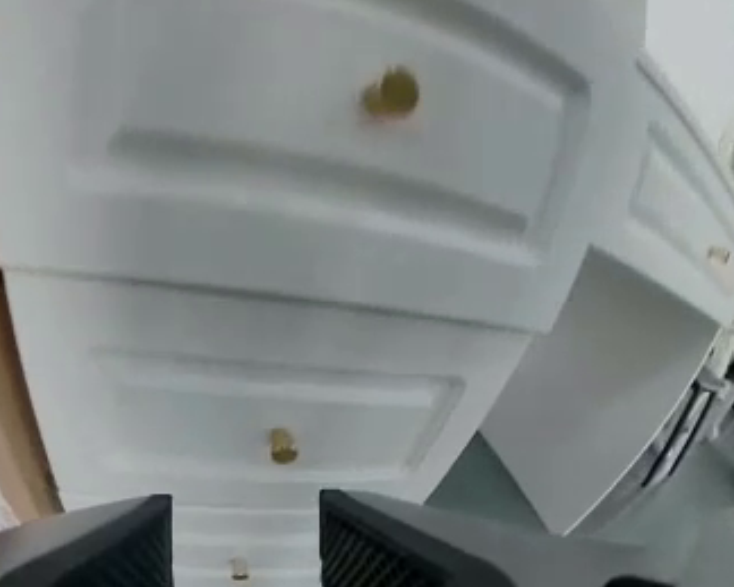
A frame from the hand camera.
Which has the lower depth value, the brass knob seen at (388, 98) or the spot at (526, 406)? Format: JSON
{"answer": "brass knob seen at (388, 98)"}

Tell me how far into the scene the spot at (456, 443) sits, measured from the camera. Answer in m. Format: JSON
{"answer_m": 0.322}

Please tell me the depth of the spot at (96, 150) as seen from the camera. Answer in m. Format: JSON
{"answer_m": 0.118}

